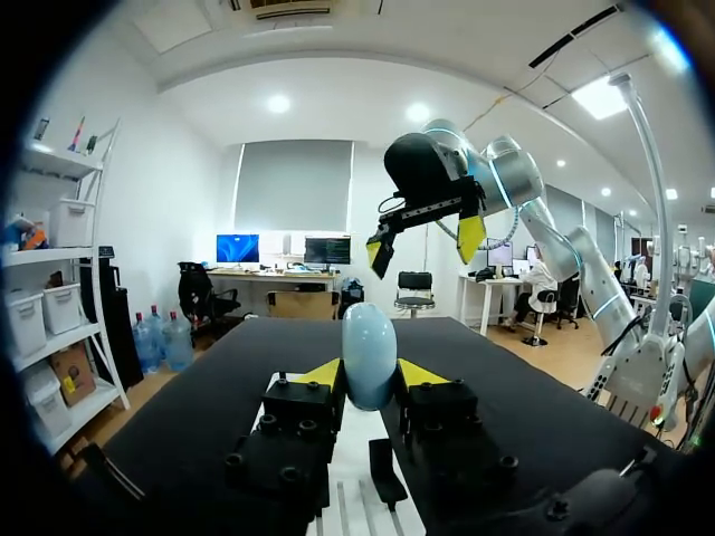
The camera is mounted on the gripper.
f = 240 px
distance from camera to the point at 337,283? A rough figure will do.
Around 280cm.

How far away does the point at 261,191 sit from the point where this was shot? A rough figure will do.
Around 270cm.

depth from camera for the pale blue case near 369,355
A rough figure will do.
Around 9cm.

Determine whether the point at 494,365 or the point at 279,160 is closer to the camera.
The point at 494,365.

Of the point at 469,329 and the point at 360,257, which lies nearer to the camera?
The point at 469,329.

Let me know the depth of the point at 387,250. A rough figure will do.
Around 26cm.

